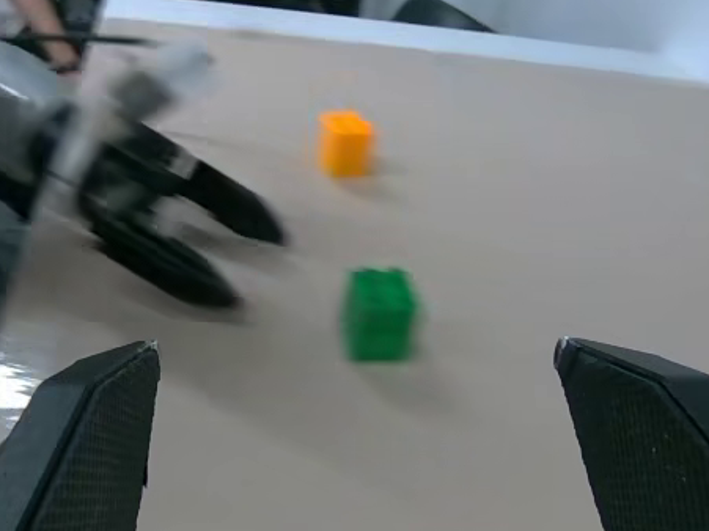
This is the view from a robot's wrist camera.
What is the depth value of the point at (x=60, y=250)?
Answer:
13.0 inches
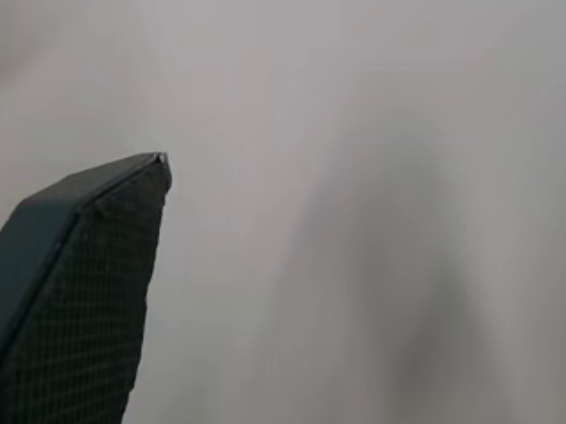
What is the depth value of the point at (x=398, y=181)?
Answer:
6.3 inches
